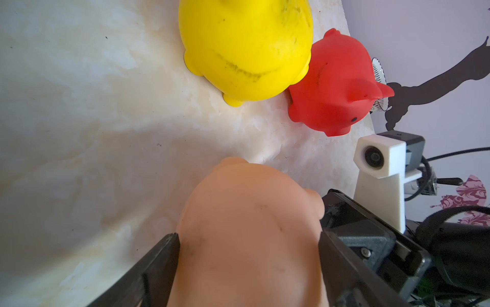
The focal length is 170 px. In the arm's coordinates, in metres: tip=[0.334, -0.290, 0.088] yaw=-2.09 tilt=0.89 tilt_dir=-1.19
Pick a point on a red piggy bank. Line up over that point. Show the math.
Red piggy bank: at (335, 94)
Where the gripper would land: (246, 244)
Gap right in the picture ≈ 0.132 m
Gap up in the picture ≈ 0.125 m
Picture right, in the arm's axes = (cos(yaw), sin(yaw)) = (cos(-2.09), sin(-2.09)) = (-0.496, -0.868)
Picture up, in the arm's axes = (-sin(yaw), cos(yaw)) = (0.868, -0.496)
Move = gap right × picture right + gap up × picture up = 0.132 × (-0.496, -0.868) + 0.125 × (0.868, -0.496) = (0.043, -0.177) m
New position = tip + move = (0.334, -0.290) + (0.043, -0.177) = (0.377, -0.467) m
Length of the move = √(0.043² + (-0.177)²) = 0.182 m
Lined up before the move (within 0.02 m)? 0.182 ≥ 0.02, so no
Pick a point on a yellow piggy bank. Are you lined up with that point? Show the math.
Yellow piggy bank: at (247, 41)
Where the gripper would land: (246, 244)
Gap right in the picture ≈ -0.002 m
Gap up in the picture ≈ 0.116 m
Picture right, in the arm's axes = (cos(yaw), sin(yaw)) = (cos(-2.09), sin(-2.09)) = (-0.496, -0.868)
Picture up, in the arm's axes = (-sin(yaw), cos(yaw)) = (0.868, -0.496)
Move = gap right × picture right + gap up × picture up = -0.002 × (-0.496, -0.868) + 0.116 × (0.868, -0.496) = (0.102, -0.056) m
New position = tip + move = (0.334, -0.290) + (0.102, -0.056) = (0.436, -0.346) m
Length of the move = √(0.102² + (-0.056)²) = 0.116 m
Lined up (within 0.02 m)? 0.116 ≥ 0.02, so no
